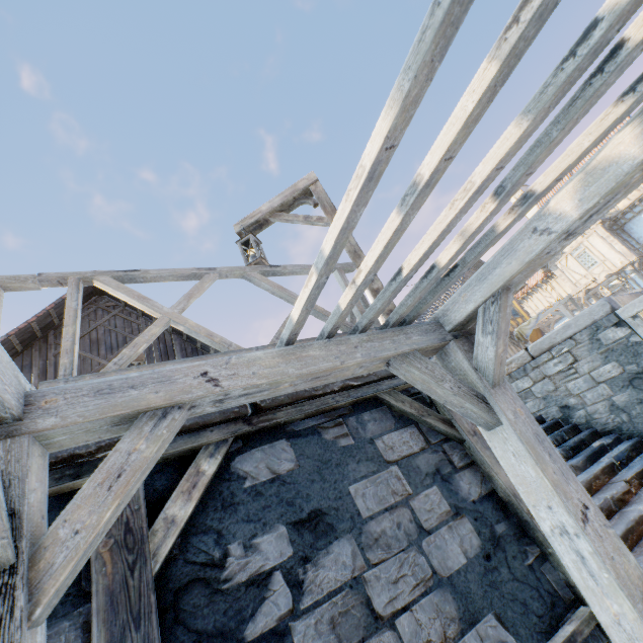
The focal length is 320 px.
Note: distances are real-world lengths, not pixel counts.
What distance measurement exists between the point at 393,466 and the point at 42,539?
7.12 feet

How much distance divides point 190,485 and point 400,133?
7.22 ft

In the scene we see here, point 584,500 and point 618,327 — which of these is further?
point 618,327

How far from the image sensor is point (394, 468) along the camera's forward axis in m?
2.59

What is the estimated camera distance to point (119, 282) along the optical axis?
2801 mm

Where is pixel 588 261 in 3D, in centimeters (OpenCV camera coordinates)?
(1843, -412, 2231)

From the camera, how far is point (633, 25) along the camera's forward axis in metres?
1.08

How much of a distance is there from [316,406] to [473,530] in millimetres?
1468

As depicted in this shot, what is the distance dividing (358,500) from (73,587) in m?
1.67

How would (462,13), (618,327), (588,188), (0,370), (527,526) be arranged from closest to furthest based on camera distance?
(462,13)
(0,370)
(588,188)
(527,526)
(618,327)

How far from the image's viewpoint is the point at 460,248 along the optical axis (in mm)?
1765

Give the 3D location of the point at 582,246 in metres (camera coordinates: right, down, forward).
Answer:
(18.14, -5.20, 22.46)

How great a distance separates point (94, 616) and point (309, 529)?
1.15 metres

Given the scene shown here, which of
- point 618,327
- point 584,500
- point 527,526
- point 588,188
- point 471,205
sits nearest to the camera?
point 471,205

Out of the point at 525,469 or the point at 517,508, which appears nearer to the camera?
the point at 525,469

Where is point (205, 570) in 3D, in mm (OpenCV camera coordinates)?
(-655, 1401, 1825)

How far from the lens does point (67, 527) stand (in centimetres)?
118

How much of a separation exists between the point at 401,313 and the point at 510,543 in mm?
1924

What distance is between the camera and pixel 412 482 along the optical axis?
255 centimetres

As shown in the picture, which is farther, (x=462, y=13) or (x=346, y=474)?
(x=346, y=474)

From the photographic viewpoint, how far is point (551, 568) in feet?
7.73

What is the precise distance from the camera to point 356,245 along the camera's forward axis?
4.19 m

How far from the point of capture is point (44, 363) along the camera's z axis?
292 inches
